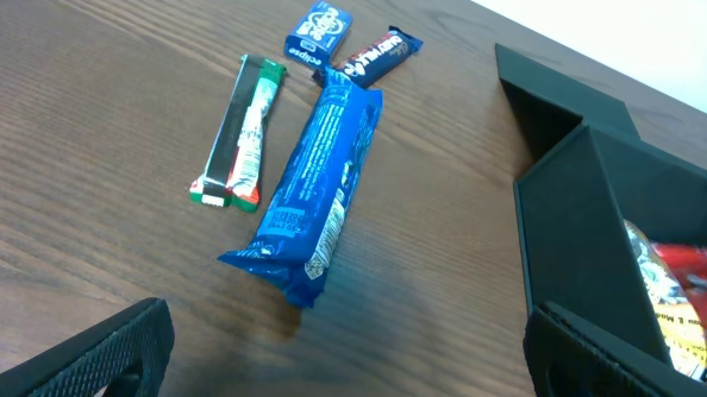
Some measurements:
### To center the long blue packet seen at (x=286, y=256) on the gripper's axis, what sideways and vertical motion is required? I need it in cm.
Aligning the claw with the long blue packet seen at (x=286, y=256) in the gripper frame takes 2.8 centimetres left and 4.1 centimetres down.

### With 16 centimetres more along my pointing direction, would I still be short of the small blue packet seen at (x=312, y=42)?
yes

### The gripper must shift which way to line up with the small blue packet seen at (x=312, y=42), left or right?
Left, as far as I can tell.

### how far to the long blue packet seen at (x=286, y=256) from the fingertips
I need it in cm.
Close to 9.5 centimetres.

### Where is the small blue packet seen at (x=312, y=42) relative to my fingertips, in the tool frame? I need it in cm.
Move the gripper 2.8 centimetres left, 3.7 centimetres up and 27.1 centimetres forward.

